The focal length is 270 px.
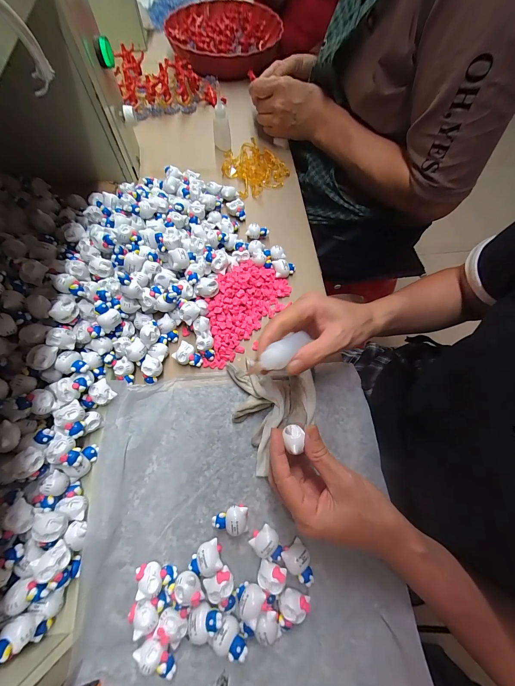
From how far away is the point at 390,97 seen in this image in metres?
0.36

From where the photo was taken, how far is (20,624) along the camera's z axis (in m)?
0.21

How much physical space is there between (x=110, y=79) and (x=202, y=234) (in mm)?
241

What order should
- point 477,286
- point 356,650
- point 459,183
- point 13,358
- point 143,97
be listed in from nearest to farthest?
point 356,650
point 13,358
point 477,286
point 459,183
point 143,97

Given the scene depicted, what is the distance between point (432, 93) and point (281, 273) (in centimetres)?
25.8

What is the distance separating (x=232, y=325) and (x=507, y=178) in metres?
1.36

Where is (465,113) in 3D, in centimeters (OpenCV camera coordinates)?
(23.2, -25.6, 30.2)

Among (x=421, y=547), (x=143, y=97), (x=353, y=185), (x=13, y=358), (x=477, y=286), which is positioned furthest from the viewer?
(x=143, y=97)

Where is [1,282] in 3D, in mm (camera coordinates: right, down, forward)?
(-257, -61, 271)

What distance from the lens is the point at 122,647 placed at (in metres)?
0.24

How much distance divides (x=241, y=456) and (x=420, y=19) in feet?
1.69

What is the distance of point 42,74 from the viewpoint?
0.699ft

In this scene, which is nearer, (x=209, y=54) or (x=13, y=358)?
(x=13, y=358)

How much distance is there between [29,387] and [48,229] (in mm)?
203

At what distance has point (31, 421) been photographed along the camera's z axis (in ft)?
0.89

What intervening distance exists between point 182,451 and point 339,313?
8.81 inches

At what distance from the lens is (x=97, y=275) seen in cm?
32.2

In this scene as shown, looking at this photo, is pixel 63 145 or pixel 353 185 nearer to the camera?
pixel 63 145

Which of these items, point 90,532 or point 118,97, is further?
point 118,97

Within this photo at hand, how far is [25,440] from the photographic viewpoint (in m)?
0.26

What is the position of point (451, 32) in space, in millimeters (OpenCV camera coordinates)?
(195, -312, 271)

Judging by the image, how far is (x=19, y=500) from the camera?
0.771ft

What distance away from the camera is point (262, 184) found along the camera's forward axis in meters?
0.46
